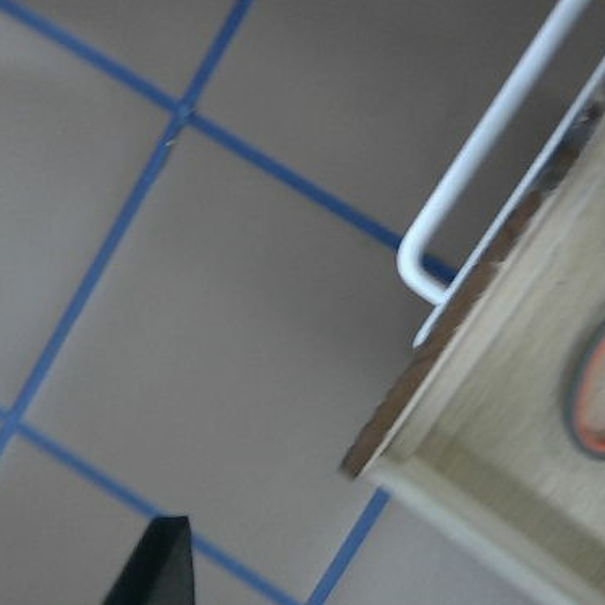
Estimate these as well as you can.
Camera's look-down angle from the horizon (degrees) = 79
